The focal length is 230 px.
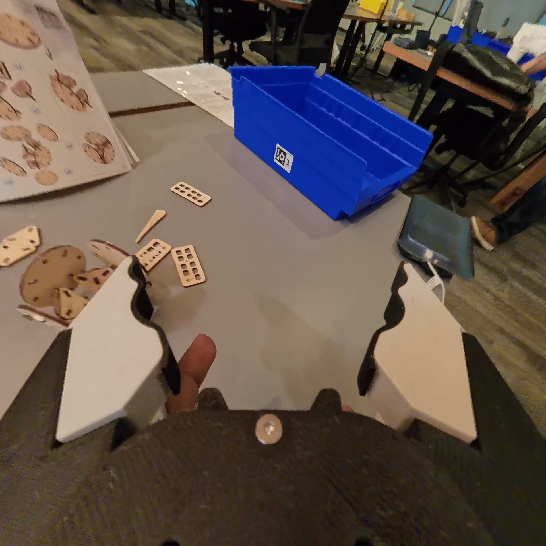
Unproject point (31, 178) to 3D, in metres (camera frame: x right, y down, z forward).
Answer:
(-0.266, -0.104, 0.252)

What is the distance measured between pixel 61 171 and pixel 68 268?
0.157 m

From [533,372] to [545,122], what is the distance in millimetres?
4776

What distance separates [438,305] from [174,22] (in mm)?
5027

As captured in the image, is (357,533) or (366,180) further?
(366,180)

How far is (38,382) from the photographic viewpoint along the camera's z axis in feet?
0.205

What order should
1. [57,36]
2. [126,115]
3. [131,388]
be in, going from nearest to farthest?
1. [131,388]
2. [57,36]
3. [126,115]

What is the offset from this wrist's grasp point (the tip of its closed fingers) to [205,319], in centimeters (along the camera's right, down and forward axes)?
(-6.8, 6.1, 7.7)

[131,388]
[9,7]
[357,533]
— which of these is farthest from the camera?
[9,7]

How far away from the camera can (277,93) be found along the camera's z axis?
44.4 centimetres

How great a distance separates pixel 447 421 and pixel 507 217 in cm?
222.1

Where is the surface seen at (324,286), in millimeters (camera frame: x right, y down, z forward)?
(64, 17, 286)

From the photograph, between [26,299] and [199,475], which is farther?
[26,299]

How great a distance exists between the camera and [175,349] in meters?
0.208

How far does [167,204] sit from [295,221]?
0.590 feet

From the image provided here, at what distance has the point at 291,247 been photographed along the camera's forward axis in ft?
1.018

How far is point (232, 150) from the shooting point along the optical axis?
417 mm

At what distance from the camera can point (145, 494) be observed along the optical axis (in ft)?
0.135

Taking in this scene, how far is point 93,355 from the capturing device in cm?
7.0

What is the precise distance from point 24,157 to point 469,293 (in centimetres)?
185.4

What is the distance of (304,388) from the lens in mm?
213

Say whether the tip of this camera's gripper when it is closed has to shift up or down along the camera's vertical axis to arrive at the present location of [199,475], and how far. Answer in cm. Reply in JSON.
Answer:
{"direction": "down", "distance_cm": 5.3}

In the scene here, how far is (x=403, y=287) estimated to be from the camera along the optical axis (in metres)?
0.099

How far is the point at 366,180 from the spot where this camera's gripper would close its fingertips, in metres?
0.392

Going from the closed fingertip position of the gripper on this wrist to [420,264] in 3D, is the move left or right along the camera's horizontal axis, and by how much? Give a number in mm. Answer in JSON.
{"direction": "right", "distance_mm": 222}

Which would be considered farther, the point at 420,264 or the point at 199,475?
the point at 420,264

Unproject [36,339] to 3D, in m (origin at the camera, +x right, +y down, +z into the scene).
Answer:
(-0.195, 0.055, 0.189)
